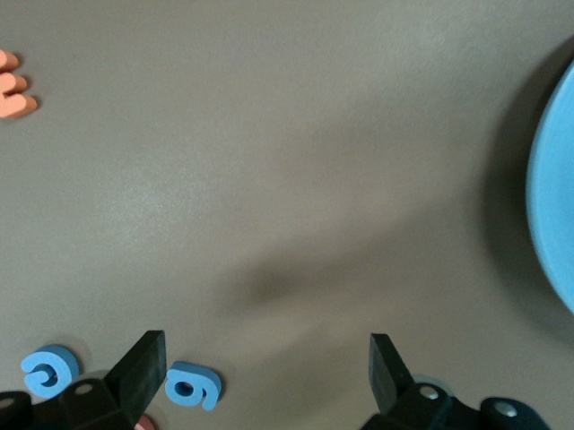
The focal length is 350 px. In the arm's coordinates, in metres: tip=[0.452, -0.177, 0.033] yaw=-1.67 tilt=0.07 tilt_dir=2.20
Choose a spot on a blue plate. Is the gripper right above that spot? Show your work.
Blue plate: pixel (551, 167)
Where the gripper would land: (276, 314)
Offset right in the image ≈ 0.138 m
Offset up in the image ≈ 0.083 m
Image right, in the arm's axes = (cos(yaw), sin(yaw)) = (cos(-1.67), sin(-1.67)) = (-0.099, -0.995)
Image up, in the arm's axes = (-sin(yaw), cos(yaw)) = (0.995, -0.099)
Move = offset right × image right + offset up × image up = 0.138 × (-0.099, -0.995) + 0.083 × (0.995, -0.099) = (0.069, -0.146) m
Target = tip + move = (0.452, -0.177) + (0.069, -0.146) = (0.521, -0.323) m
Length of the move = √(0.069² + (-0.146)²) = 0.161 m
Lined up (within 0.02 m)? 0.161 ≥ 0.02, so no
